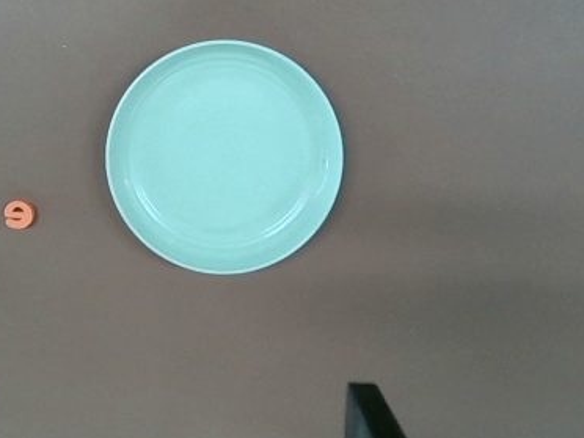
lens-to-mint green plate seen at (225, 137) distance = 0.525 meters
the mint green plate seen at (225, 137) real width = 0.199 meters
